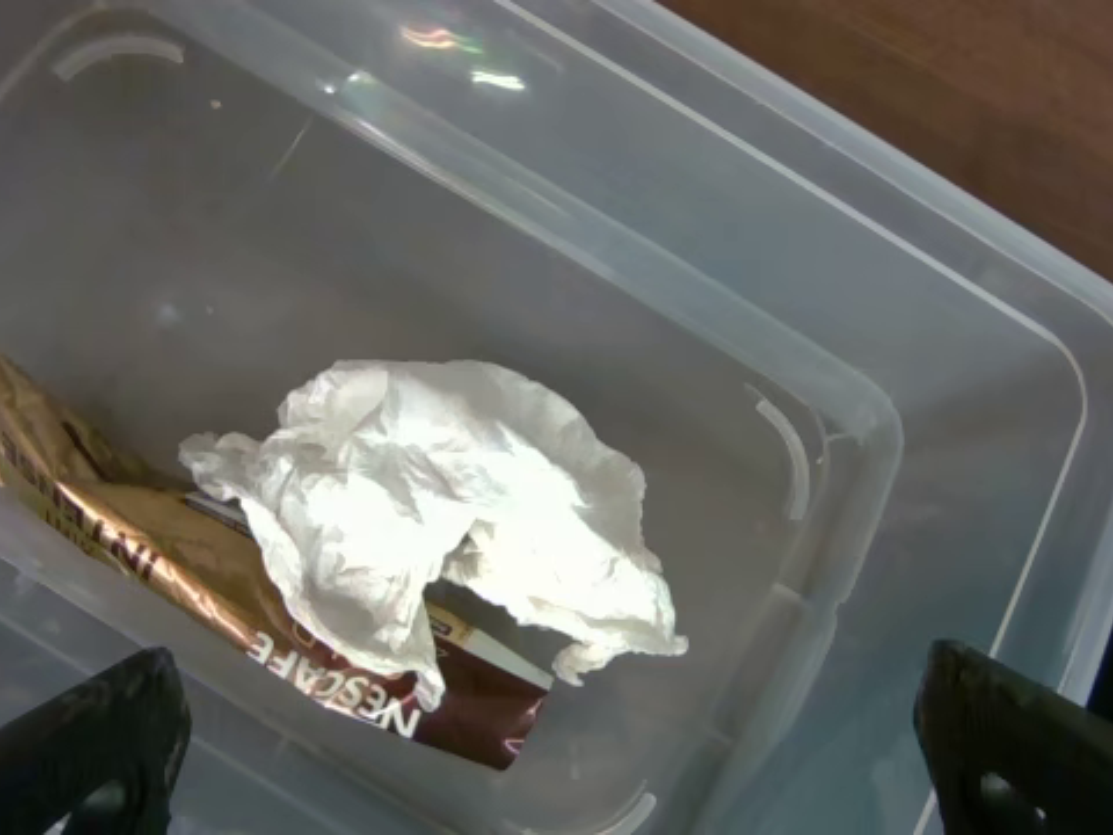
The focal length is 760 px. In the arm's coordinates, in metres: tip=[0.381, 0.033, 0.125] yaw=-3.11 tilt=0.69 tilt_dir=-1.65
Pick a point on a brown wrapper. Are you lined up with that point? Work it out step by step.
Brown wrapper: at (8, 439)
Spot straight below the gripper: (517, 637)
Error right in the picture ≈ -0.129 m
Error up in the picture ≈ 0.047 m
Picture right, in the arm's axes = (cos(yaw), sin(yaw)) = (cos(-3.11), sin(-3.11)) = (-1.000, -0.032)
Picture up, in the arm's axes = (-sin(yaw), cos(yaw)) = (0.032, -1.000)
Move = error right × picture right + error up × picture up = -0.129 × (-1.000, -0.032) + 0.047 × (0.032, -1.000) = (0.131, -0.043) m
Target = tip + move = (0.381, 0.033) + (0.131, -0.043) = (0.512, -0.010) m
Length of the move = √(0.131² + (-0.043)²) = 0.138 m
Lined up (within 0.02 m)? 0.138 ≥ 0.02, so no
